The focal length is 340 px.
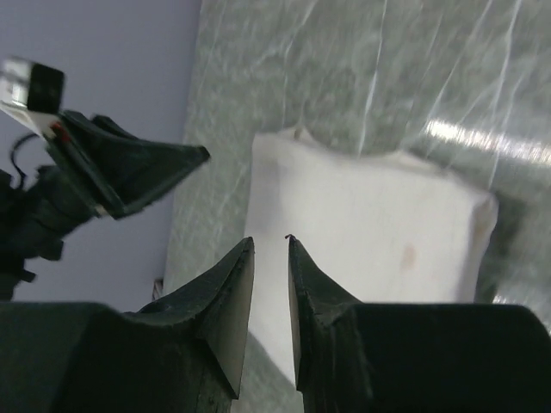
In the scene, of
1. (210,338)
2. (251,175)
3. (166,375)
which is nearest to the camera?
(166,375)

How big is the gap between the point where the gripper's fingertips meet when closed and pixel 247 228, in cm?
26.9

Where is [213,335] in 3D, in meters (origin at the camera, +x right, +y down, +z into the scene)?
(-0.016, 0.031, 0.080)

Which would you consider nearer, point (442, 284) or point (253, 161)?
point (442, 284)

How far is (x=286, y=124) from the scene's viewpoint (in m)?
0.374

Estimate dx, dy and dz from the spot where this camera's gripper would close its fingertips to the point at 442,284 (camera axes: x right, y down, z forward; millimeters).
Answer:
(100, 29, 49)

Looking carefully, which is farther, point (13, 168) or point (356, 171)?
point (13, 168)

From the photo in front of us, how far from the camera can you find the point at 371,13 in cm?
27.3

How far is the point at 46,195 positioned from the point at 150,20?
1.481 ft

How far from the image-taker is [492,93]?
0.197 metres

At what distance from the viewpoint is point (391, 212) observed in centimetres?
23.0

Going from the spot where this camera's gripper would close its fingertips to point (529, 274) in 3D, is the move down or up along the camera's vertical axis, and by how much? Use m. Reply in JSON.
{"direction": "down", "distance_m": 0.019}

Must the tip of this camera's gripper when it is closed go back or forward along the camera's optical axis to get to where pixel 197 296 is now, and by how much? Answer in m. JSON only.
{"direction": "back", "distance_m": 0.065}

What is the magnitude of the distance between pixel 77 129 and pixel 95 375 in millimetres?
312

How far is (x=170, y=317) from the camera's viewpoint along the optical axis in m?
0.067

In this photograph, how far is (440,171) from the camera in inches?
8.59

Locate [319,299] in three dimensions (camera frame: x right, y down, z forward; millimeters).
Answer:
(9, 23, 81)

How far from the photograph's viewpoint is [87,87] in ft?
1.978

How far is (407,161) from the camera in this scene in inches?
9.52

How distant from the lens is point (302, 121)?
0.349m

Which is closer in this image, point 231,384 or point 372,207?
point 231,384

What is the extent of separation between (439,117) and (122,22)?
59.8 cm

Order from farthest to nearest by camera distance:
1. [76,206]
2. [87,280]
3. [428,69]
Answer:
[87,280] > [76,206] > [428,69]

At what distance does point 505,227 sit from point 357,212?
96mm

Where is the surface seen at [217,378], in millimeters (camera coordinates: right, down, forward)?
(-17, 44, 85)

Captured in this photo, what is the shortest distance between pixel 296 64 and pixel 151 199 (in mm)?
204

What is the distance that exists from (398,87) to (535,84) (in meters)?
0.091
